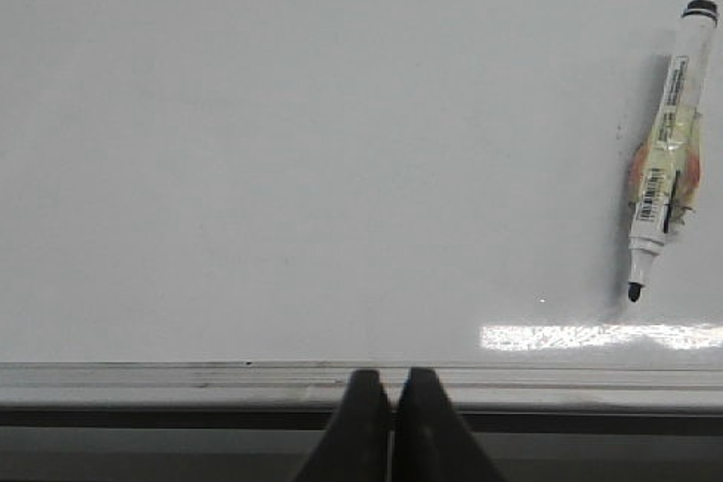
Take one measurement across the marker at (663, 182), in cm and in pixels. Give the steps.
Real size ≈ 13.1 cm
Edges: (642, 287), (700, 0)
Size in pixels = √((700 - 642)² + (287 - 0)²) = 293 px
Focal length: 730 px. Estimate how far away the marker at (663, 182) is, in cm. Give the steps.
Depth = focal length × real size / size in pixels = 730 × 13.1 / 293 = 32.6 cm
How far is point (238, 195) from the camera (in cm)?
34.2
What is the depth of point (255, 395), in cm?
31.6
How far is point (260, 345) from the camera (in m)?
0.324
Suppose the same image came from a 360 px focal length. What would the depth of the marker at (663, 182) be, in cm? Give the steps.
Depth = focal length × real size / size in pixels = 360 × 13.1 / 293 = 16.1 cm
